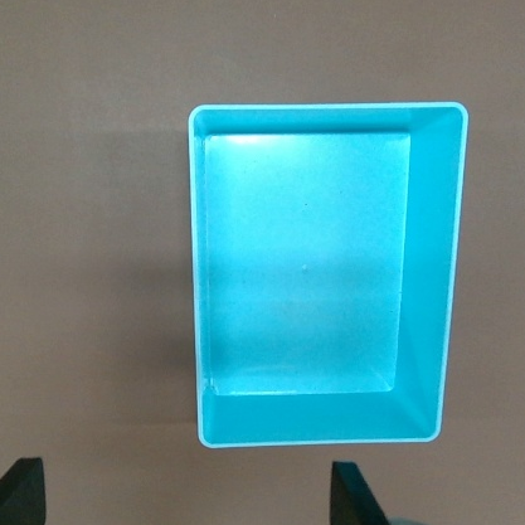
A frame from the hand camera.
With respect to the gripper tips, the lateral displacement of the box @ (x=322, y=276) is 124 millimetres right.
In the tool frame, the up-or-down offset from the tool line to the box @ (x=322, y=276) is 38 millimetres up.
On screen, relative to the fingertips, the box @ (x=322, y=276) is higher.
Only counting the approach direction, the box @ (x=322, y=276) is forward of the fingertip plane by 388 millimetres.
